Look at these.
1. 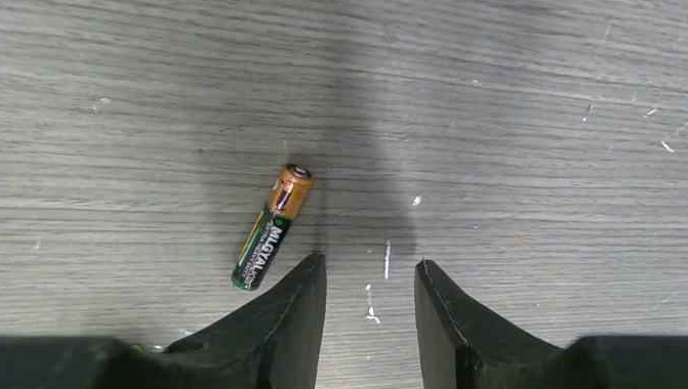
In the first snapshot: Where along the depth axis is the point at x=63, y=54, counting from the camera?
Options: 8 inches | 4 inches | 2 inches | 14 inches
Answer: 4 inches
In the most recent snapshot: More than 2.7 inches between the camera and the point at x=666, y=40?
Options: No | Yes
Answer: Yes
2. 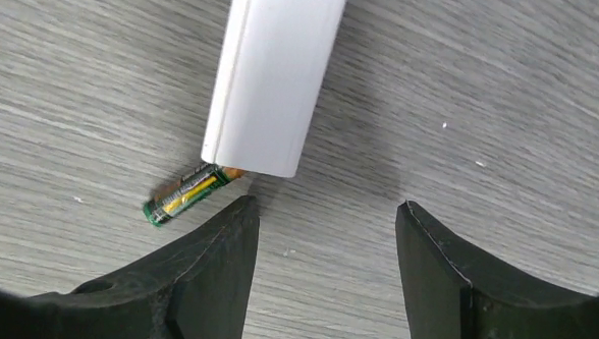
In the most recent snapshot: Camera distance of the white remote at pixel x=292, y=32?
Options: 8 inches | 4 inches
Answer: 4 inches
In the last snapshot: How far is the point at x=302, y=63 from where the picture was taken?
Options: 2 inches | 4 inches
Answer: 4 inches
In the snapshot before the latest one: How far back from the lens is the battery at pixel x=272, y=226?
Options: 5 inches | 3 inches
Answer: 5 inches
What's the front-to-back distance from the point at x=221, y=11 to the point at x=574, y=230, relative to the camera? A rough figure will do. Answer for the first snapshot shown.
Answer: 2 inches
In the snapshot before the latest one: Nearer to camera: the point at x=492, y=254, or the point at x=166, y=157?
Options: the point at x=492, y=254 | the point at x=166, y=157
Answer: the point at x=166, y=157
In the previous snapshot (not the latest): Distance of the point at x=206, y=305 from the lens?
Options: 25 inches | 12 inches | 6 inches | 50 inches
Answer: 6 inches
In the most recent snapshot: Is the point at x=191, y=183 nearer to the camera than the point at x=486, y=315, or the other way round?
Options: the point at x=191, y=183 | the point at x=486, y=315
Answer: the point at x=486, y=315
